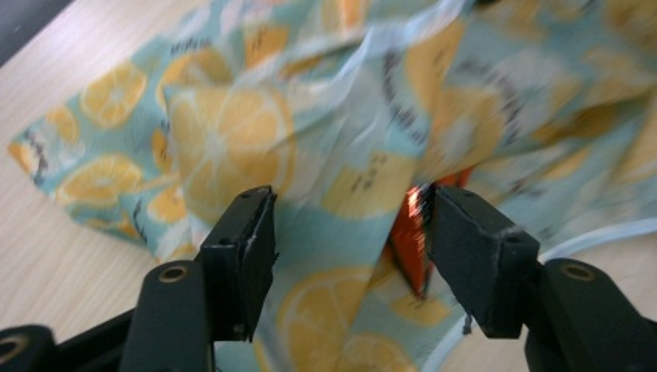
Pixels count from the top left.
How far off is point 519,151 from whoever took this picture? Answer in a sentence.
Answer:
The distance from the camera to point 519,151 is 18.3 centimeters.
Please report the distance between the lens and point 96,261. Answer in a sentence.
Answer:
The estimated depth of point 96,261 from the camera is 24.9 centimeters.
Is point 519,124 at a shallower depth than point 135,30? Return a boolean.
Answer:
True
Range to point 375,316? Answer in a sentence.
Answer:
Point 375,316 has a depth from the camera of 19.1 centimeters.
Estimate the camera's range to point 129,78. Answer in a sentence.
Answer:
From the viewpoint of this photo, point 129,78 is 23.9 centimeters away.
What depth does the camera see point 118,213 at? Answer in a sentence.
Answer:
The distance between the lens and point 118,213 is 21.1 centimeters.
